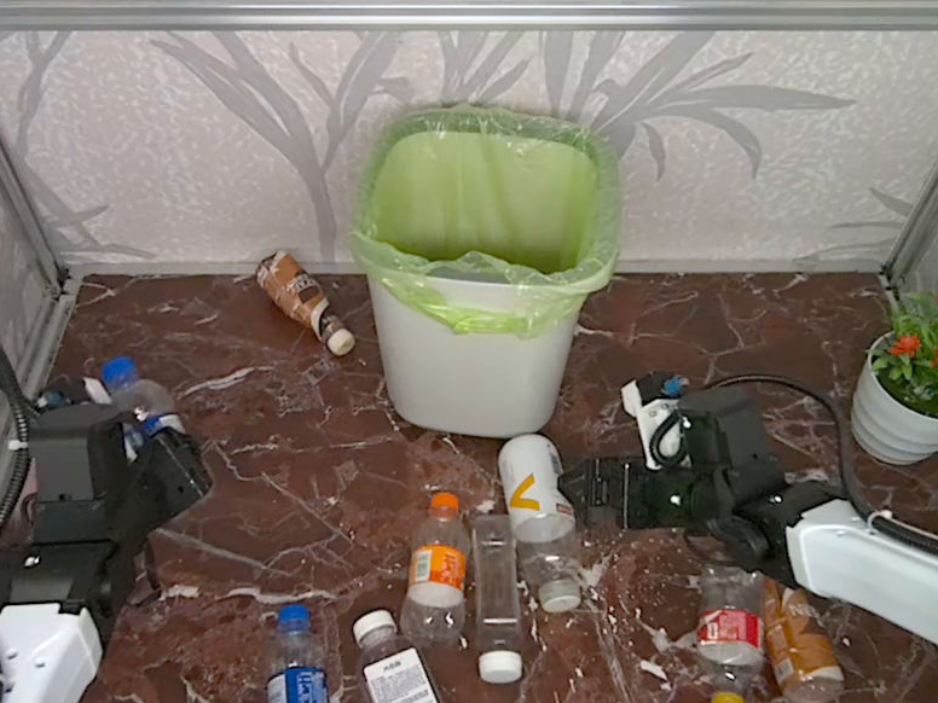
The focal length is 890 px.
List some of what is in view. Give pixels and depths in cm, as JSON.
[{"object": "potted plant in white pot", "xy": [931, 377], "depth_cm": 94.1}, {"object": "orange cap clear bottle", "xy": [435, 615], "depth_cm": 85.8}, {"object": "green bin liner bag", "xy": [497, 222], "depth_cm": 106.3}, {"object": "white waste bin", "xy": [441, 375], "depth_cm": 97.5}, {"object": "clear square bottle white cap", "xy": [497, 609], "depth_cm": 86.2}]
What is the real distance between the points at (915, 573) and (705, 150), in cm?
71.9
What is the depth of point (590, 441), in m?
1.062
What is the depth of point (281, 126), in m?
1.106
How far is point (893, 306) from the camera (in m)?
1.226
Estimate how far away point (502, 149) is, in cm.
97.2
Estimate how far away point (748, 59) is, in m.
1.053
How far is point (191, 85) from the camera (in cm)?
106.3
